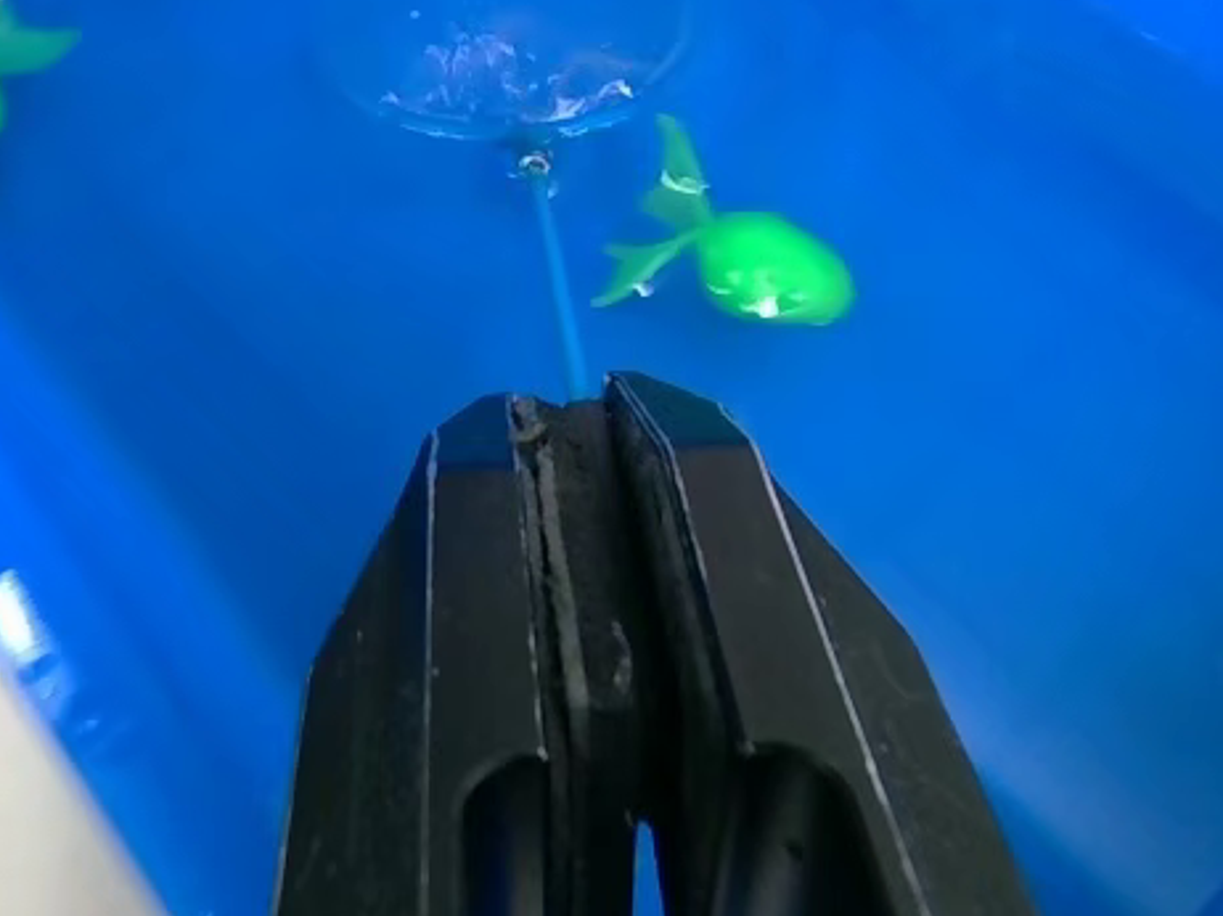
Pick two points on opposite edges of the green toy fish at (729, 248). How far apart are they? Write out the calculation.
Real span ~ 3.2 cm
Edge pixels: (660, 221), (850, 295)
Span in the image = sqrt((850 - 660)**2 + (295 - 221)**2) = 204 px
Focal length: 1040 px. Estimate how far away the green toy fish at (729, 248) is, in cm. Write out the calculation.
Distance from the camera = focal length * real span / span in the image = 1040 * 3.2 / 204 = 16.3 cm
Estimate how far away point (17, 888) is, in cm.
14.5
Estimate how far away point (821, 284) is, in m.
0.156
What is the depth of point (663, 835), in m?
0.062
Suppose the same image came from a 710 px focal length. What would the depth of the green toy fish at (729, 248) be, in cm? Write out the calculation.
Distance from the camera = focal length * real span / span in the image = 710 * 3.2 / 204 = 11.1 cm
